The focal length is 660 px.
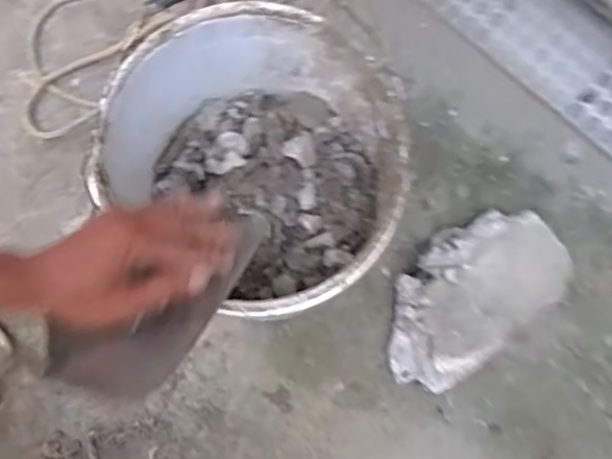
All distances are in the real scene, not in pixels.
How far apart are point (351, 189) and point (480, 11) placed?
0.421 m

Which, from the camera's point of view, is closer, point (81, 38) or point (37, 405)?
point (37, 405)

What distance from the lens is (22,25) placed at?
3.391 feet

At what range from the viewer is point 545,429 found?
878mm

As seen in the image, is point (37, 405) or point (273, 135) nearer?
point (273, 135)

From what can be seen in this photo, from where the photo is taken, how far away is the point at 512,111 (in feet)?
3.254

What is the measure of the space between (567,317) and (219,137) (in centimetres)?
55.5

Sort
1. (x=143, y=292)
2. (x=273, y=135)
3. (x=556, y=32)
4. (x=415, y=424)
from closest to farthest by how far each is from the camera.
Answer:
(x=143, y=292) < (x=273, y=135) < (x=415, y=424) < (x=556, y=32)

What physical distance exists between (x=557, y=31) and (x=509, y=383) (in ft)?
1.701

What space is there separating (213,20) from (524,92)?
20.85 inches

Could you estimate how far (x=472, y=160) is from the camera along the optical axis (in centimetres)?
97.9

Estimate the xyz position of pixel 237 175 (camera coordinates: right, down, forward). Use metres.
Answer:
(-0.081, -0.062, 0.774)

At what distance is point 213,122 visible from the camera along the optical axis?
2.632 ft

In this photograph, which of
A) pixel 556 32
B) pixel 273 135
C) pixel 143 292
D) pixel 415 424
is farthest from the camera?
pixel 556 32

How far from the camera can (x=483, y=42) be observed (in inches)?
39.67

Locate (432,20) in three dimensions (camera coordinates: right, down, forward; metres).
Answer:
(0.192, -0.316, 1.017)

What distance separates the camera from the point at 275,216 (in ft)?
2.486

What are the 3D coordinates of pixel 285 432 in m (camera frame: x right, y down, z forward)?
(-0.029, 0.279, 0.884)

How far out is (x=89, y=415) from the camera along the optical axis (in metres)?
0.885

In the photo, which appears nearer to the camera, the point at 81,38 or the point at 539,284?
the point at 539,284

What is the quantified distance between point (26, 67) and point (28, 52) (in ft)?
0.076

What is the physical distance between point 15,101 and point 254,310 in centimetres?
61.6

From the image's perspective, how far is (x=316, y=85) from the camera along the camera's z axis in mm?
781
